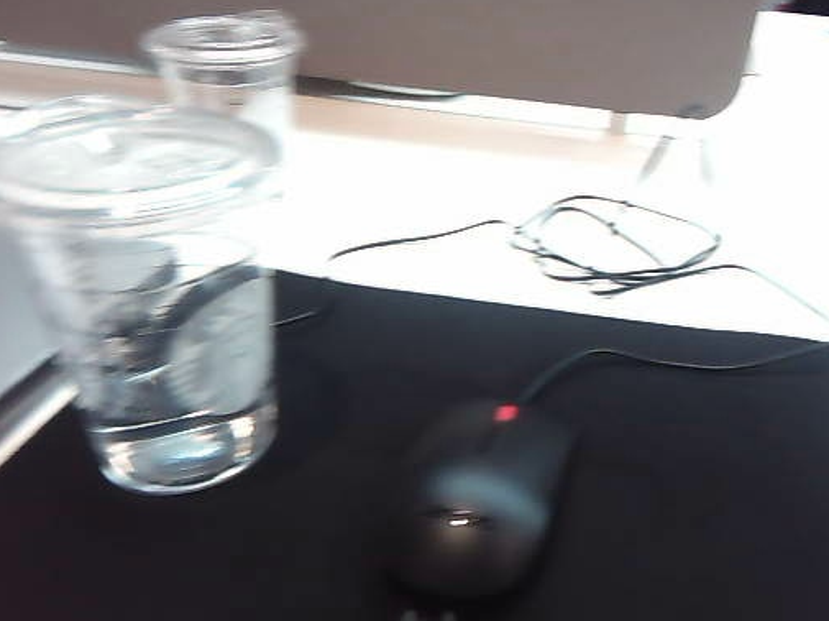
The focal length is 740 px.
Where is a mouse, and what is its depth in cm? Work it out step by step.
Location: (476, 505)
Edges: (404, 479), (551, 521)
Apparent size = √((551 − 404)² + (521 − 479)²) = 153 px
Real size ≈ 5.4 cm
Distance = focal length × real size ÷ apparent size = 740 × 5.4 ÷ 153 = 26.1 cm
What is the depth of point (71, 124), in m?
0.259
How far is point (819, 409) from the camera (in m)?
0.353
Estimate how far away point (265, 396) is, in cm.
29.8
